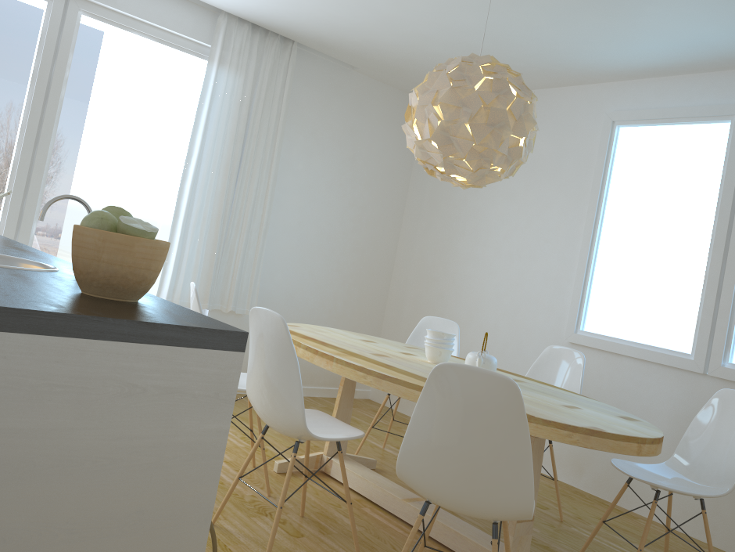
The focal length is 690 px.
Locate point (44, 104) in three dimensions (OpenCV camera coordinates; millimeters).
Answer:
(-2045, -1083, 4300)

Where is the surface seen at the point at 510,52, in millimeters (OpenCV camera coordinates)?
(943, -1477, 4507)

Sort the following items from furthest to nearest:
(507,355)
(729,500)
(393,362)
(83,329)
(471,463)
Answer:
1. (507,355)
2. (729,500)
3. (393,362)
4. (471,463)
5. (83,329)

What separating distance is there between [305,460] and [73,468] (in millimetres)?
1869

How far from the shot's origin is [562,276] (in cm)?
482

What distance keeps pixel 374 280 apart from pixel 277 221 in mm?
1123

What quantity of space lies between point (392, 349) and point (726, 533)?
6.77 feet

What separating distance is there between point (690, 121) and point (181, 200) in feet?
11.0

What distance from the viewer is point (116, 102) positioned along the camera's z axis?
4559 mm

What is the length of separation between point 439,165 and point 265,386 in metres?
1.28

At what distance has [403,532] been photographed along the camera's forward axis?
124 inches

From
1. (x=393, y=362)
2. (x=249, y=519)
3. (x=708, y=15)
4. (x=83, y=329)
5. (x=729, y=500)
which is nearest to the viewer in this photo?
(x=83, y=329)

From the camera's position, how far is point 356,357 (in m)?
3.08

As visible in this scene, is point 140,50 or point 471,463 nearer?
point 471,463

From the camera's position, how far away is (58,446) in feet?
3.84

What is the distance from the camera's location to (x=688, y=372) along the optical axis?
4.09 metres

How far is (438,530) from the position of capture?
3.10 metres

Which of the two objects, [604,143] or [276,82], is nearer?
[604,143]

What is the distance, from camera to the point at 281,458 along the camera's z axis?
3.89 meters

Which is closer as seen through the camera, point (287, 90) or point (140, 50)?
point (140, 50)

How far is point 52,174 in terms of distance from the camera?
172 inches

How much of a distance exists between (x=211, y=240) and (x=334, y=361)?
7.38ft

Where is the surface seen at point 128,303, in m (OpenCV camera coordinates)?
(-0.50, 0.06, 1.46)
